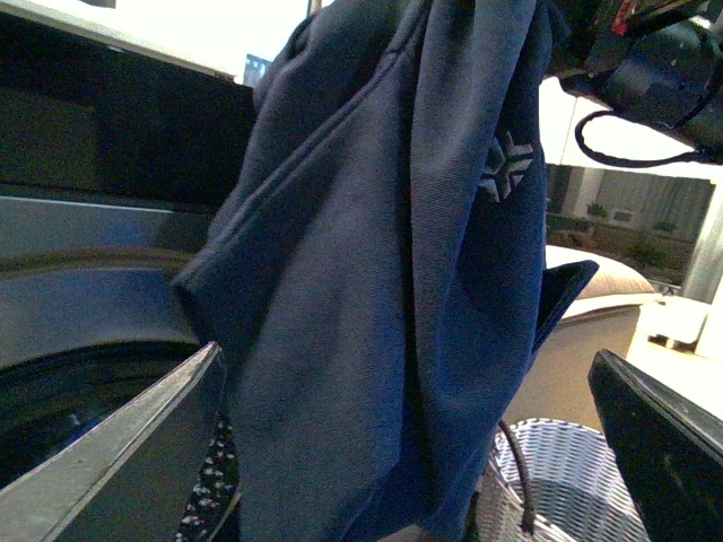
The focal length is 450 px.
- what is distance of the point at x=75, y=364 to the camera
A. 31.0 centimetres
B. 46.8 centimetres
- A. 31.0 centimetres
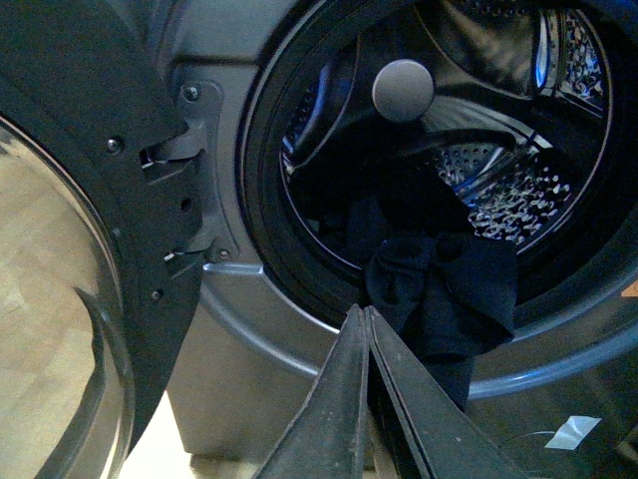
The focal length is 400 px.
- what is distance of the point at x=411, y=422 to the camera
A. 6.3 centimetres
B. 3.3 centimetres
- A. 6.3 centimetres
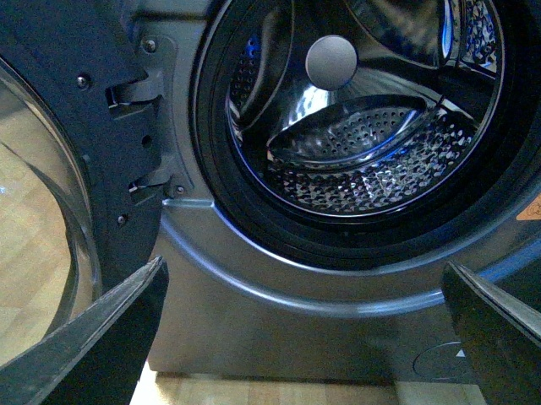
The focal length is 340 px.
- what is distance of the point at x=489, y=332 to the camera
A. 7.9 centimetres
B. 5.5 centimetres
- A. 7.9 centimetres
